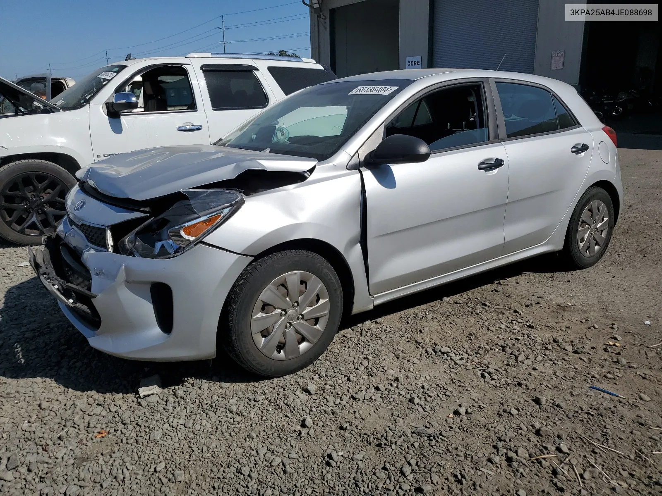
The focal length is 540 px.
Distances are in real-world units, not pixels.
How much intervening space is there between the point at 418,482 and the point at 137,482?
1.18 meters

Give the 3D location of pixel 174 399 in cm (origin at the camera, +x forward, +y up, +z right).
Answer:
(290, -81, -84)

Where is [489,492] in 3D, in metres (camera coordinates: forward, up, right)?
(2.19, -0.99, 0.64)

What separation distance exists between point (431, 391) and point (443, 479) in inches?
26.7

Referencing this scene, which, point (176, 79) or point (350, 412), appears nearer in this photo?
point (350, 412)

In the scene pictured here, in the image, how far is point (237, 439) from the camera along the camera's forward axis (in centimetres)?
256

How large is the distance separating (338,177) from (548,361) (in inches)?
65.1

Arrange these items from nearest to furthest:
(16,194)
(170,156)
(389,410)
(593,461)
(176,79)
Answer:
(593,461) < (389,410) < (170,156) < (16,194) < (176,79)

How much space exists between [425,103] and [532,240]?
53.0 inches

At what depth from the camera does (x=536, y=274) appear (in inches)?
184

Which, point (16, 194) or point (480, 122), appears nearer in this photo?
point (480, 122)

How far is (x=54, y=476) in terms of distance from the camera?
2.33 m

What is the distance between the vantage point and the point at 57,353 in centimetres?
335

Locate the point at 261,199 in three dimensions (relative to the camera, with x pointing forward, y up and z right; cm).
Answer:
(284, 25, -36)

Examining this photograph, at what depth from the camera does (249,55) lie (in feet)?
22.9

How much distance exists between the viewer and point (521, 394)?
2.88m

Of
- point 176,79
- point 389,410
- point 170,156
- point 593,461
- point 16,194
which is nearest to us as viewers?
point 593,461

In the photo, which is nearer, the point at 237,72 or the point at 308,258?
the point at 308,258

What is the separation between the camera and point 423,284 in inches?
142

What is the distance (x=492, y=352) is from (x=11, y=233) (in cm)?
482

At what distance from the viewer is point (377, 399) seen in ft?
9.37

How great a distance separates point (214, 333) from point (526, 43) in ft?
58.5

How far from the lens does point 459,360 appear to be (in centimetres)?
326
